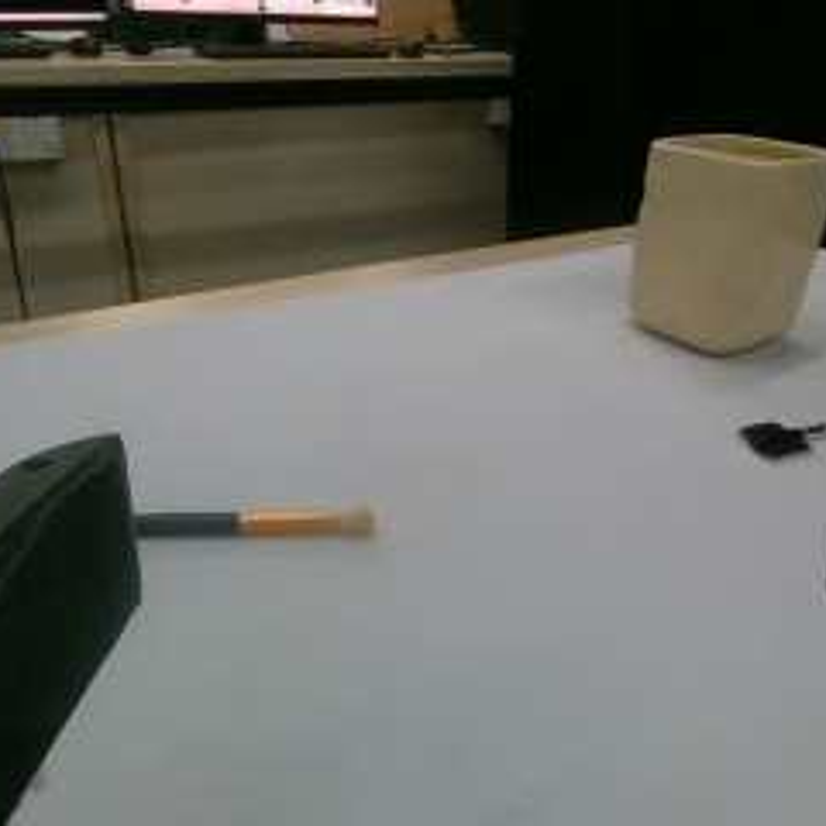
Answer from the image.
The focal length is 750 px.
### Ignoring the half of the frame that the cream square cup is missing from, which half remains to look at, right or left?
Right.

### To put the cream square cup at the image centre by turning the camera, should the camera turn right or left?
Right.

